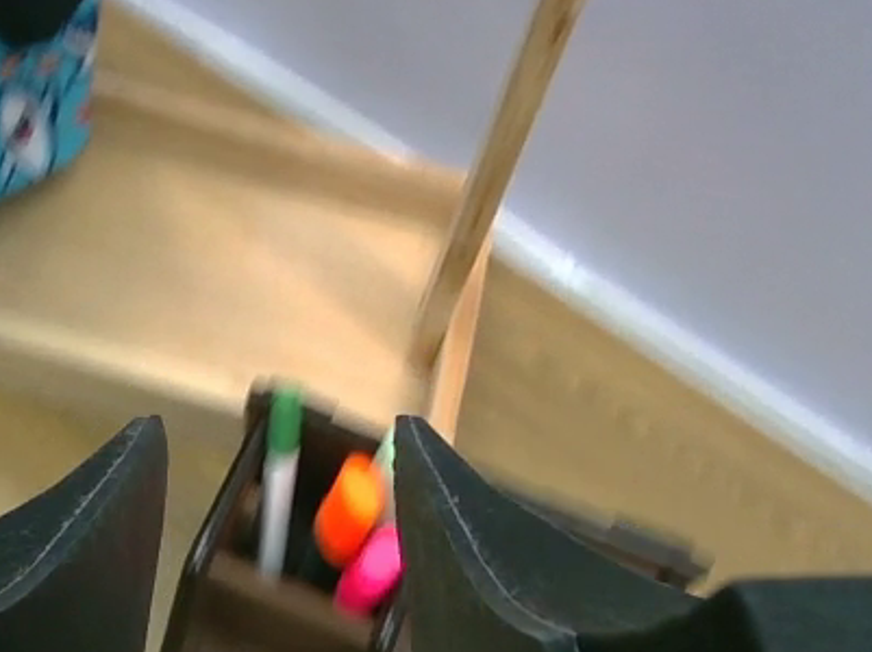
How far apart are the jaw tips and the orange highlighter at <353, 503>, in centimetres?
Looks like 17.9 cm.
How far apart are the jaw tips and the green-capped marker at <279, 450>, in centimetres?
Looks like 20.3 cm.
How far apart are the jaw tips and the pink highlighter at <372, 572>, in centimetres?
Looks like 17.6 cm.
